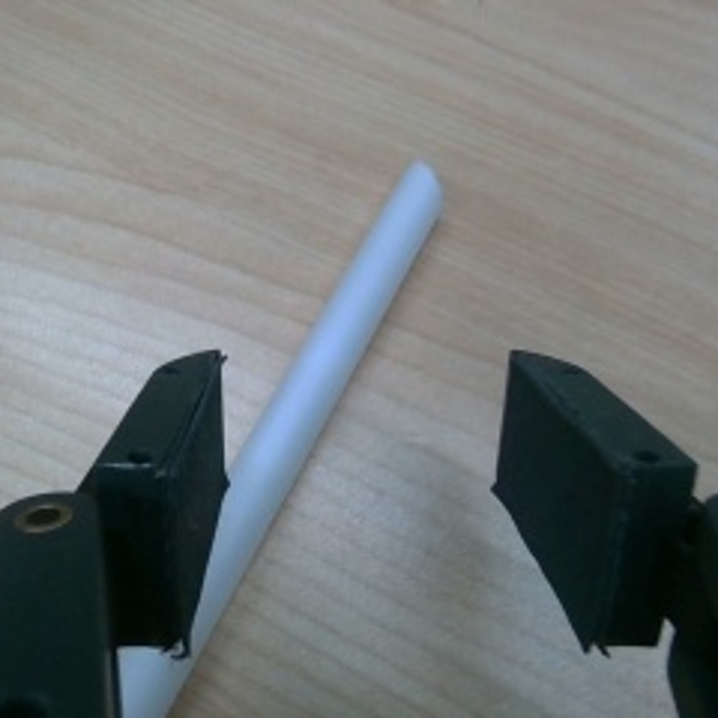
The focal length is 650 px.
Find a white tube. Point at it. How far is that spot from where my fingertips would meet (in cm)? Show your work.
Where the fingertips would meet: at (361, 396), depth ~ 11.2 cm
White tube: at (270, 462), depth ~ 12.7 cm
Forward = object depth - fingertip depth = 12.7 - 11.2 = 1.5 cm
Right of the fingertips ~ -1.6 cm
Down from the fingertips ~ 1.4 cm
Straight-line distance = sqrt(forward**2 + right**2 + down**2) = sqrt(1.5**2 + (-1.6)**2 + 1.4**2) = 2.6 cm
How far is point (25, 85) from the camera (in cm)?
17.9
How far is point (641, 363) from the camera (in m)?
0.139
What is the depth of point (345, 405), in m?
0.137
